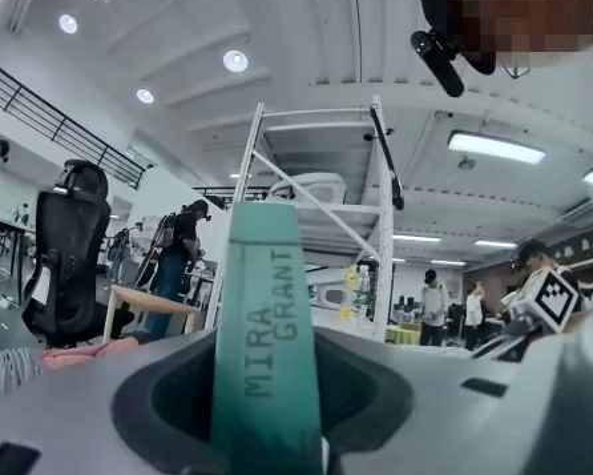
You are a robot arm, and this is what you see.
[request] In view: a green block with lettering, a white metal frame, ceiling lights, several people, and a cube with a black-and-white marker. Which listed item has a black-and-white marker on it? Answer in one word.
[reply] Cube
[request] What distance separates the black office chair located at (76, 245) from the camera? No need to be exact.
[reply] 55 centimetres
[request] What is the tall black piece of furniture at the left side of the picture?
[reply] It is a black office chair with a headrest.
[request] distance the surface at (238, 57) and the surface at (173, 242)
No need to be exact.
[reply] 395 centimetres
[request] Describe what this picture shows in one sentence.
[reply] A gripper's-eye view of a large indoor workspace shows a green object with printed lettering up close, with a white metal frame, furniture and several people behind it.
